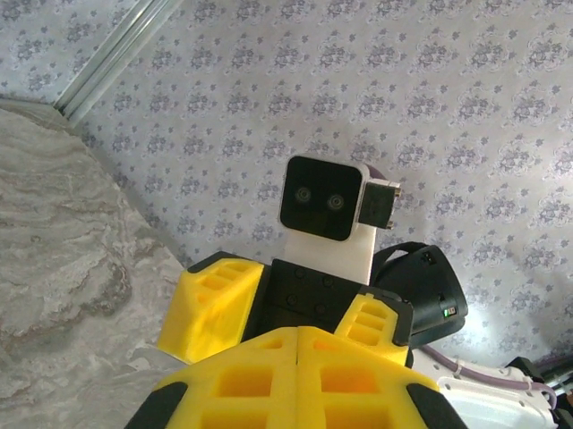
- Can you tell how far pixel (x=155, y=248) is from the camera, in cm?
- 70 centimetres, roughly.
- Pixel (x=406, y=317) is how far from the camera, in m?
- About 0.14 metres.
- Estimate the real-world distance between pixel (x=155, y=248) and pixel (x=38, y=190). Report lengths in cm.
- They're about 22 centimetres apart.
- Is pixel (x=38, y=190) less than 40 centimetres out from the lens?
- Nope
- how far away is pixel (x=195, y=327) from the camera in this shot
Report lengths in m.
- 0.12 metres, roughly.
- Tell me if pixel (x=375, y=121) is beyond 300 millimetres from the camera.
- Yep
